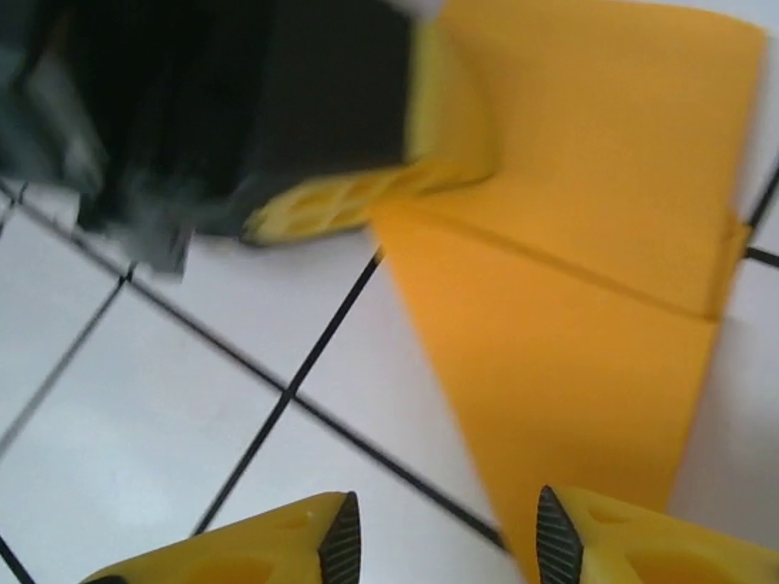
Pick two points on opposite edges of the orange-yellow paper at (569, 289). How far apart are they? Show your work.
Physical span ≈ 9.9 cm
Endpoints: (376, 234), (714, 331)
Span in pixels = √((714 − 376)² + (331 − 234)²) = 352 px
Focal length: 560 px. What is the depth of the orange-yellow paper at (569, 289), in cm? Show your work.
Distance from the camera = focal length × physical span ÷ span in pixels = 560 × 9.9 ÷ 352 = 15.8 cm
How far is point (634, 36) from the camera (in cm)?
18.2
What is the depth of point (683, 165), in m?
0.162
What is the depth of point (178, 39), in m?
0.113
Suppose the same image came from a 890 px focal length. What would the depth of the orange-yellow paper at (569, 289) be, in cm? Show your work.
Distance from the camera = focal length × physical span ÷ span in pixels = 890 × 9.9 ÷ 352 = 25.0 cm
